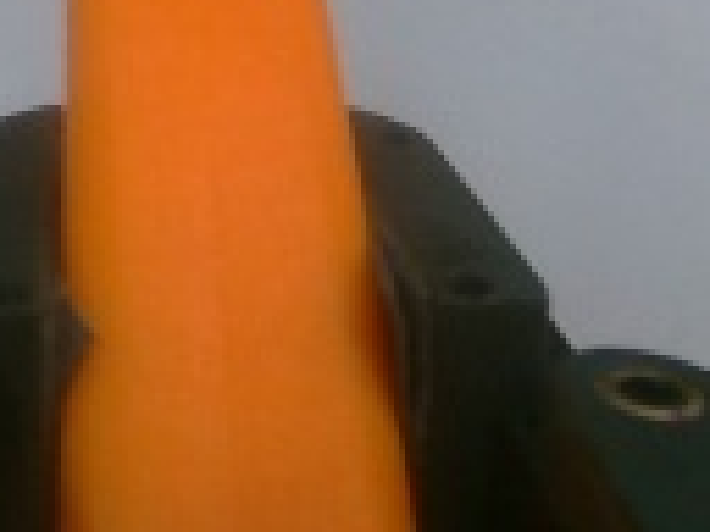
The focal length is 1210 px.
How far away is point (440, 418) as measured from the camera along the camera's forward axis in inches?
3.13

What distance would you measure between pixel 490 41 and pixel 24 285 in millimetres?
201

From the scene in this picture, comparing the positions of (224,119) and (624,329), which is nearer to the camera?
(224,119)

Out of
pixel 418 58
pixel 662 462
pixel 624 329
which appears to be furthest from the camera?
pixel 418 58

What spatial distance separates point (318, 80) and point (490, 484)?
3.1cm

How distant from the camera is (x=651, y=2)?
28.6cm

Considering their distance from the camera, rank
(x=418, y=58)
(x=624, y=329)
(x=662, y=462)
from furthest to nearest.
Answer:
1. (x=418, y=58)
2. (x=624, y=329)
3. (x=662, y=462)

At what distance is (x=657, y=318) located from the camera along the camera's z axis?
227mm

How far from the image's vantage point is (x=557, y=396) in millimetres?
74

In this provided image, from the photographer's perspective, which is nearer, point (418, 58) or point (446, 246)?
point (446, 246)

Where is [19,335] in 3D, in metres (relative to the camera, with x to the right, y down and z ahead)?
(-0.021, 0.004, 0.074)

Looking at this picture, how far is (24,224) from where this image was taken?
0.084 meters

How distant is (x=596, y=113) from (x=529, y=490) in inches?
7.48

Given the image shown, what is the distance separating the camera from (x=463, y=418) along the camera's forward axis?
0.080 metres

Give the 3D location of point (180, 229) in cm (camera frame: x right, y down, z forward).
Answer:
(-1.2, -0.2, 8.3)

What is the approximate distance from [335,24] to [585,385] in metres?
0.193

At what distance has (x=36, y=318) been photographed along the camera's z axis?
7.4 centimetres

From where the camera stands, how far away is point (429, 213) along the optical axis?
89 millimetres

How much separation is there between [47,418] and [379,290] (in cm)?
2.4

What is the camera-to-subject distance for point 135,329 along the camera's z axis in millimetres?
79

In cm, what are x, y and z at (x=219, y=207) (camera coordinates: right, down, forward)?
(-0.9, -0.4, 8.4)

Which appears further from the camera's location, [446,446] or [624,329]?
[624,329]

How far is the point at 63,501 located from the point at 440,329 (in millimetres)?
26
